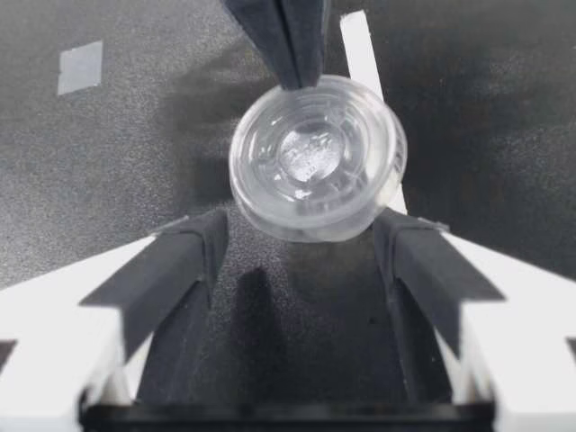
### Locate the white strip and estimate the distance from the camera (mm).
(x=360, y=54), 186 millimeters

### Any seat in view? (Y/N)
N

